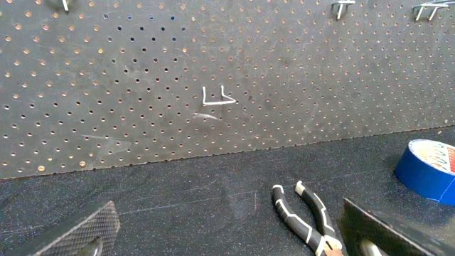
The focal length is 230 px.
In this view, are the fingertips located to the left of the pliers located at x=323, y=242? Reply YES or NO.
YES
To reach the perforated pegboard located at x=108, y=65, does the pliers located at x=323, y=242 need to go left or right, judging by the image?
left
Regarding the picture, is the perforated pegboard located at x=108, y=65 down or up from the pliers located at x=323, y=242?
up
